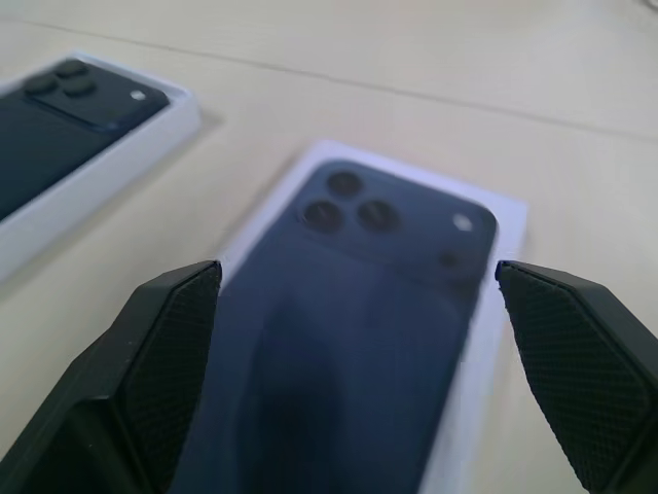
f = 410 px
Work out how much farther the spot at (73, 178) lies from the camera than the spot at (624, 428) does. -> about 4.3 in
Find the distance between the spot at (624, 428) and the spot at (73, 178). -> about 7.6 in
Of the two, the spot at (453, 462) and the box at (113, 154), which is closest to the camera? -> the spot at (453, 462)
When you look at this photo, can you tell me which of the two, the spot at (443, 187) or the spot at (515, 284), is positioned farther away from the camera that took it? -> the spot at (443, 187)
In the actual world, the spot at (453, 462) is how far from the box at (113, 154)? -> about 7.0 in
